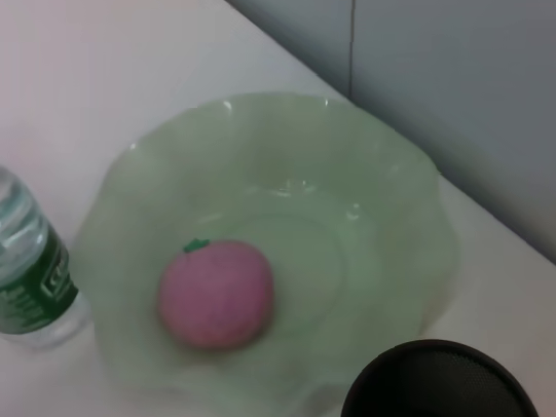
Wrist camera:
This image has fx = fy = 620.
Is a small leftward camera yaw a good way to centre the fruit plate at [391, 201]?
No

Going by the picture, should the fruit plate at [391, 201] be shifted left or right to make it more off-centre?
Right

